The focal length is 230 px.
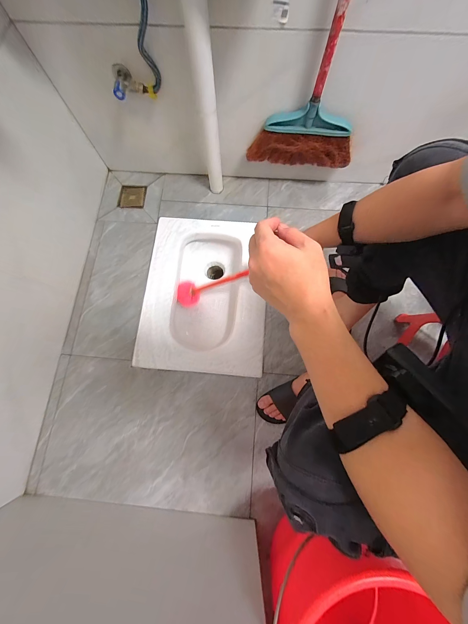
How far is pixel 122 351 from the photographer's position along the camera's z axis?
0.695 metres

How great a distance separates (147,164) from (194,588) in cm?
115.1

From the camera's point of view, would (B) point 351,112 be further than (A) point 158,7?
Yes

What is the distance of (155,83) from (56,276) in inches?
25.33

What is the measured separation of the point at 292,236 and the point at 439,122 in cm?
77.5

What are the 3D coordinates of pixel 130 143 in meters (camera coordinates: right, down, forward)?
(-0.351, -0.574, 0.768)

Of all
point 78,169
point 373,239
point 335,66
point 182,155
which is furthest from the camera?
point 182,155

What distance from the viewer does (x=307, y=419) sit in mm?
287

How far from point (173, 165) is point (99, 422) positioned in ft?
2.968

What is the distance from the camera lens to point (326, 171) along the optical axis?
823 millimetres

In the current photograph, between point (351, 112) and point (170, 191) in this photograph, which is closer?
point (351, 112)

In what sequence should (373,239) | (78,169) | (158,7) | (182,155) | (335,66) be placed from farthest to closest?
(182,155) > (78,169) > (335,66) > (158,7) > (373,239)

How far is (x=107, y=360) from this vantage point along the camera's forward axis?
0.704 m

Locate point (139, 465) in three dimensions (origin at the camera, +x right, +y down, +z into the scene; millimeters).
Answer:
(-263, 428, 631)

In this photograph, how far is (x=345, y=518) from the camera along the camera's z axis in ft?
0.700

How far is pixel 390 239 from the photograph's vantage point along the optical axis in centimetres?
36.3

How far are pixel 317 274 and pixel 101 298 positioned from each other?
76.1 centimetres

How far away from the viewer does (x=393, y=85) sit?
57.5 centimetres

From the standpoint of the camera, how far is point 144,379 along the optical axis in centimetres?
68.6

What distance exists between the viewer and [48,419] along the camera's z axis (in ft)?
2.145

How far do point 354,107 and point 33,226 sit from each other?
1.007m

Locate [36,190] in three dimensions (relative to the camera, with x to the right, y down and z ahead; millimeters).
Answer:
(-581, -356, 663)

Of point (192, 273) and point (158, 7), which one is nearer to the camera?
point (158, 7)
